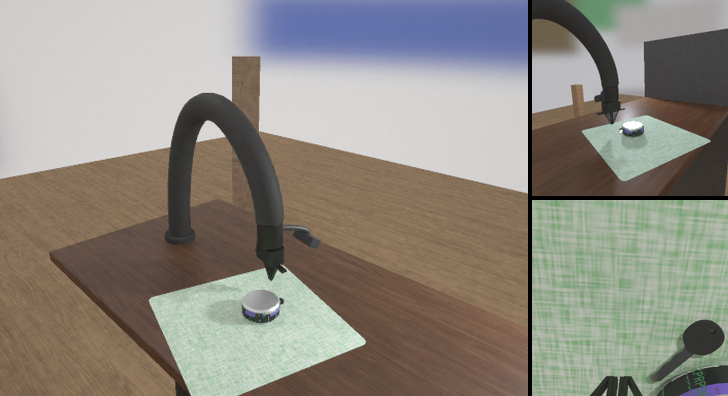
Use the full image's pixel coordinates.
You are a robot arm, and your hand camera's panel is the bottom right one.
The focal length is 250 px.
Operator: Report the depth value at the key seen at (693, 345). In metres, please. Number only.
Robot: 0.141
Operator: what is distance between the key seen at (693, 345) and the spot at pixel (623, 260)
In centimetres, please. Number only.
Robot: 6.3
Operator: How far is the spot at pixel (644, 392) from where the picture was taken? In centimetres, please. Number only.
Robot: 16.6
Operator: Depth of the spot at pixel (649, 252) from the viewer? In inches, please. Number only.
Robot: 4.7
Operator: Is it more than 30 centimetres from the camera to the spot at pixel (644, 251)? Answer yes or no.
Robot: No.
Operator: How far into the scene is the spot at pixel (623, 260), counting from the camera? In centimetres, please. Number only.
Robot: 12.2
